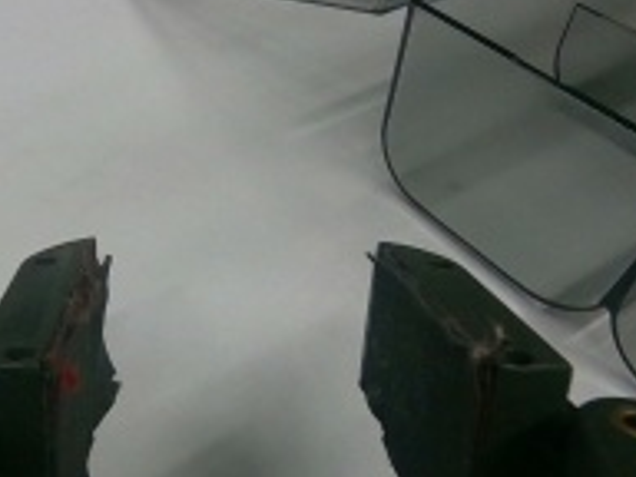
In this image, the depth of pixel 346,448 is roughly 13.0 centimeters.
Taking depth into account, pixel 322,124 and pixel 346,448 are 9.3 centimeters apart.
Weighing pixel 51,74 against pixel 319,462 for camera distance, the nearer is pixel 319,462.
